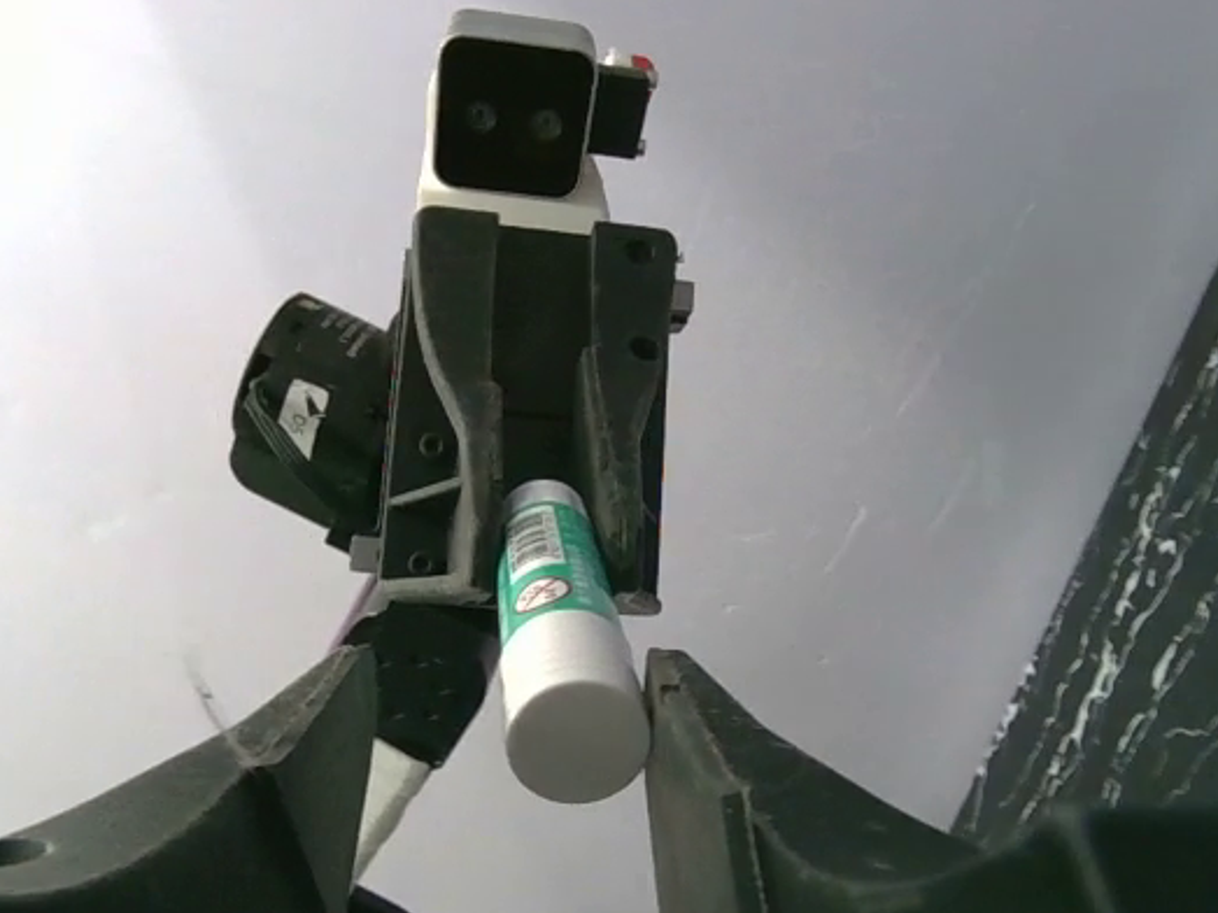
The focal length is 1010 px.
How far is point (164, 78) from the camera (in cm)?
72.8
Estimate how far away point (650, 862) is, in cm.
85.1
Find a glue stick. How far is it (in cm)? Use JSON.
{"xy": [571, 695], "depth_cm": 13.1}
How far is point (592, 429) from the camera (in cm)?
22.4
